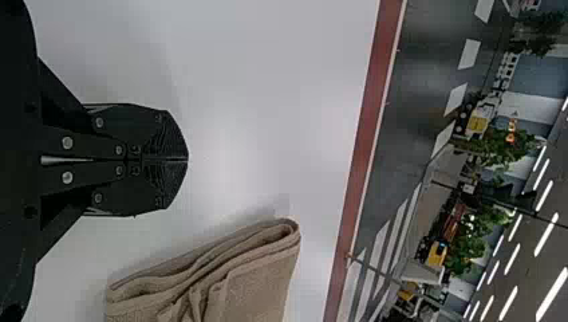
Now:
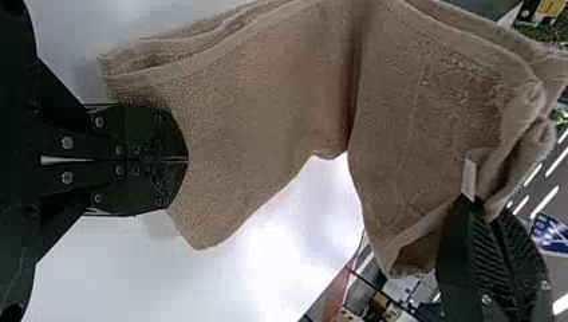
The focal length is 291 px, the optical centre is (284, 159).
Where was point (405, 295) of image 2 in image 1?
out of view
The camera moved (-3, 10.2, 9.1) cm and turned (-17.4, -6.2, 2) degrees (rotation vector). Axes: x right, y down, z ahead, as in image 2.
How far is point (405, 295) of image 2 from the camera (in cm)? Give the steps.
In image 1: out of view, so can't triangulate
Depth by eye ≈ 768.1 cm
